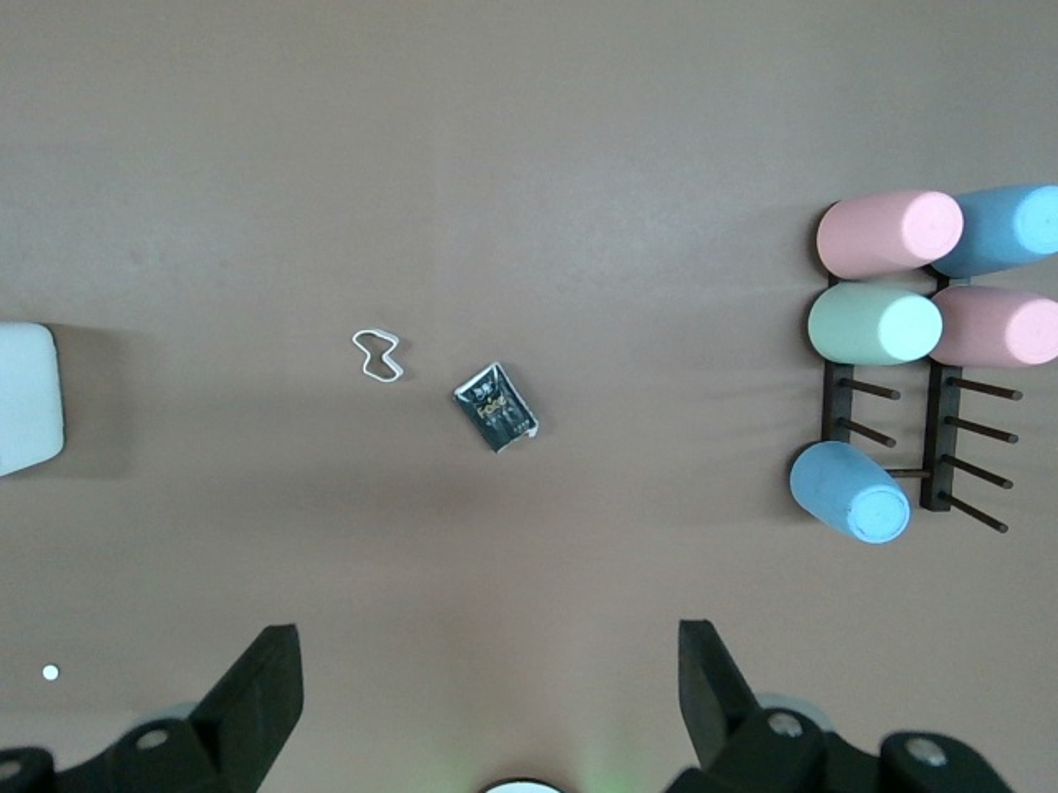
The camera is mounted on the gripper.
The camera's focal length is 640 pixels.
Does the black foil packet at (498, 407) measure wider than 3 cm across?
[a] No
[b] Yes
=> [b] Yes
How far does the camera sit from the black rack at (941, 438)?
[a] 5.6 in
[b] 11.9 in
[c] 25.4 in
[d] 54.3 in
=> [c] 25.4 in
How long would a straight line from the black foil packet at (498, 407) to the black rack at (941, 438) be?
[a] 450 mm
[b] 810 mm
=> [a] 450 mm
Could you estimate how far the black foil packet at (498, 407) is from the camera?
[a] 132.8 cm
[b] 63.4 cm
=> [b] 63.4 cm
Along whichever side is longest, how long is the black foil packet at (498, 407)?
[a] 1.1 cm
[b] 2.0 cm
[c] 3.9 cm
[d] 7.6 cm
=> [d] 7.6 cm
